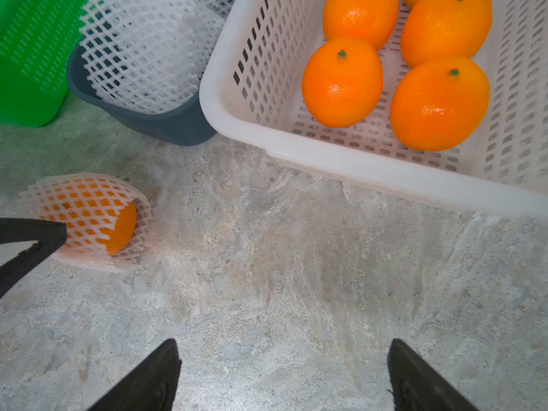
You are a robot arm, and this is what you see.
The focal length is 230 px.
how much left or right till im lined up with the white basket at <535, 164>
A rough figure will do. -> Right: 19cm.
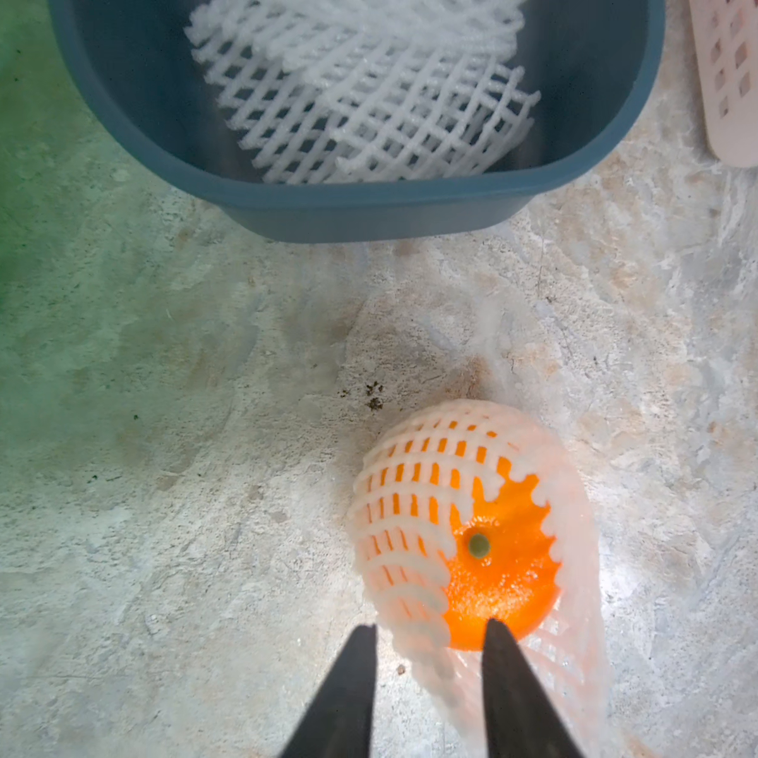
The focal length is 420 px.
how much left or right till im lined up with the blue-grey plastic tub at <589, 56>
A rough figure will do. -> Right: 5cm.
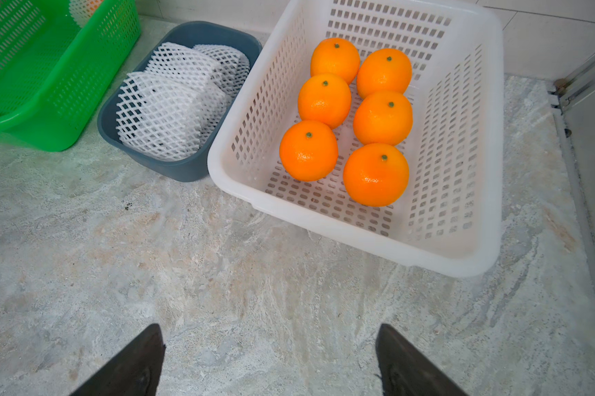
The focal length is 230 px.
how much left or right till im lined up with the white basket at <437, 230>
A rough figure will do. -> Right: 18cm.
